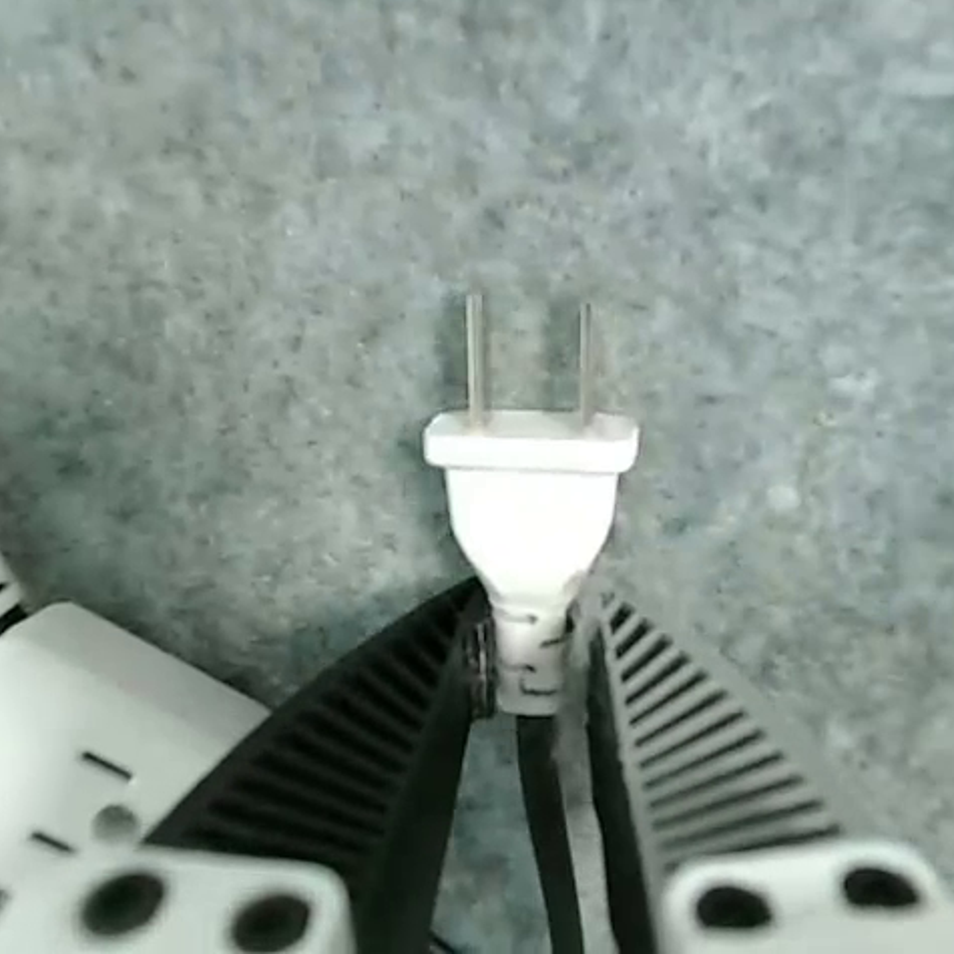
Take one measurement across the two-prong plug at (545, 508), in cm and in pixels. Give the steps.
Physical size ≈ 2.2 cm
Edges: (445, 476), (609, 529)
Apparent size = √((609 - 445)² + (529 - 476)²) = 172 px
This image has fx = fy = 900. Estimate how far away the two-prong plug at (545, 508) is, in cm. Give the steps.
Depth = focal length × physical size / apparent size = 900 × 2.2 / 172 = 11.5 cm
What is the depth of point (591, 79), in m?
0.112
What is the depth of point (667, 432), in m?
0.125
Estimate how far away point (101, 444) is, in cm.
13.6
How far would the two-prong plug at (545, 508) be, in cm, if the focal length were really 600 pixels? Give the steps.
Depth = focal length × physical size / apparent size = 600 × 2.2 / 172 = 7.7 cm
